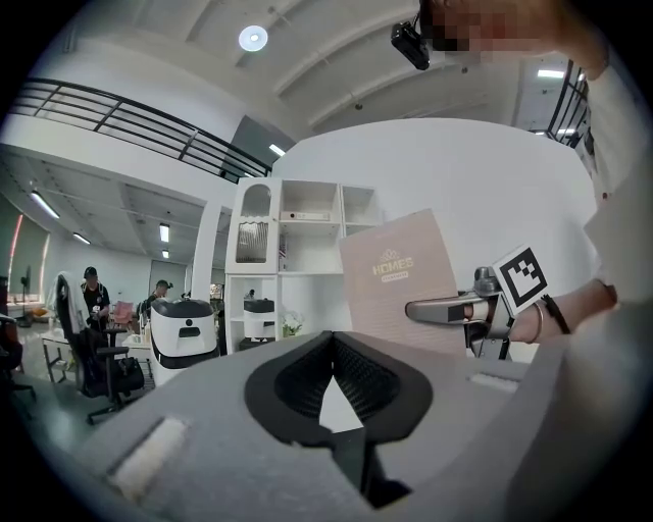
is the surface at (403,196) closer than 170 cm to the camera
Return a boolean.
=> True
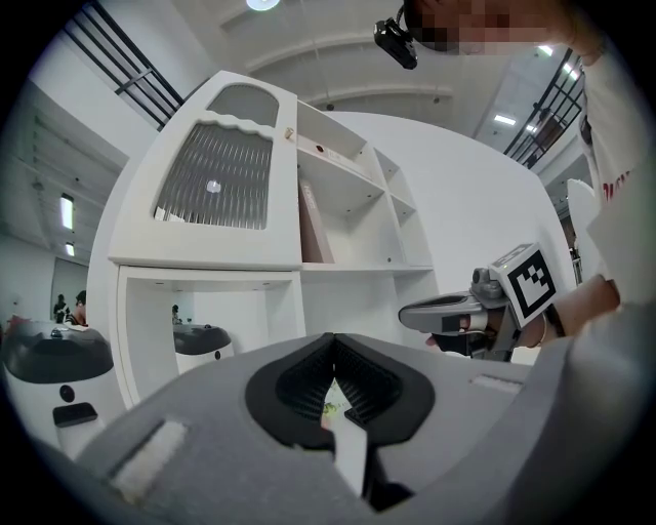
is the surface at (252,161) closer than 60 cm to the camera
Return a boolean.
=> True
